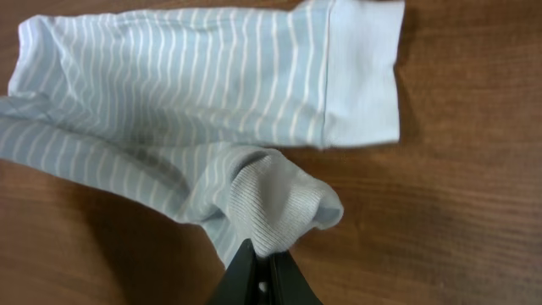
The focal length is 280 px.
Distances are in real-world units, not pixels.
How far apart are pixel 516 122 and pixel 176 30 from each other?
195mm

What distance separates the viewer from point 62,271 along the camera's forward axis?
25.2 centimetres

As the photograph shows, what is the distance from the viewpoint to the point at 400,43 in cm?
13.4

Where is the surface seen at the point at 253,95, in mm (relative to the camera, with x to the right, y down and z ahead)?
(-9, -34, 166)

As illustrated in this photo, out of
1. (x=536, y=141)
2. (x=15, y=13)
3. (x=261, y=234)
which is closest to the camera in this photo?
(x=261, y=234)

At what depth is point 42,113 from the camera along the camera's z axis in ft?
0.75

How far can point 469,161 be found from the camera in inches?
4.89

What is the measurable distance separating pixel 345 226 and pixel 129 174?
0.15 m

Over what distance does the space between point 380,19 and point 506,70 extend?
59 millimetres

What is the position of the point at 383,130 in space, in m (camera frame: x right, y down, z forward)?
(0.057, -0.010, 0.137)

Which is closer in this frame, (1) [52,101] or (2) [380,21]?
(2) [380,21]

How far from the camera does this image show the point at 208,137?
0.583 feet

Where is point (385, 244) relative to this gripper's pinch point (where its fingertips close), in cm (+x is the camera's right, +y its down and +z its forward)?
(6.0, 1.3, 4.5)

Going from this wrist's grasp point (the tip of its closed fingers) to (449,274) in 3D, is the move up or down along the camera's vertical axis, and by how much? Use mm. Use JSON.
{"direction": "down", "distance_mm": 23}

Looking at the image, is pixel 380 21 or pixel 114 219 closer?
pixel 380 21

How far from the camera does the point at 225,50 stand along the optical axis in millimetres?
171

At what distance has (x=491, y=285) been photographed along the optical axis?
12.2 centimetres

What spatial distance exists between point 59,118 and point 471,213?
11.45 inches

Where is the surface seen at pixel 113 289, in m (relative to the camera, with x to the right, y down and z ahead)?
(-0.128, 0.113, 0.224)

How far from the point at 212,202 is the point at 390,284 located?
0.11 meters

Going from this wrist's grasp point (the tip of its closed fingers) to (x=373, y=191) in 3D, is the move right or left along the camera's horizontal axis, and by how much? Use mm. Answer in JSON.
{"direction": "right", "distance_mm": 54}

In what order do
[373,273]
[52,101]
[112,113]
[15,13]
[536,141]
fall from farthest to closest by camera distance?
[15,13]
[52,101]
[112,113]
[373,273]
[536,141]

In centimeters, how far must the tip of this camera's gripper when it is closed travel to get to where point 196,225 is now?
10.5

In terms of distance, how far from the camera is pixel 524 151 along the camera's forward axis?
0.12 meters

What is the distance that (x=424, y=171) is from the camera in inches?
5.18

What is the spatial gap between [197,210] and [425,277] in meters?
0.13

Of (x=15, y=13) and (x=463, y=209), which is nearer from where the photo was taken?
(x=463, y=209)
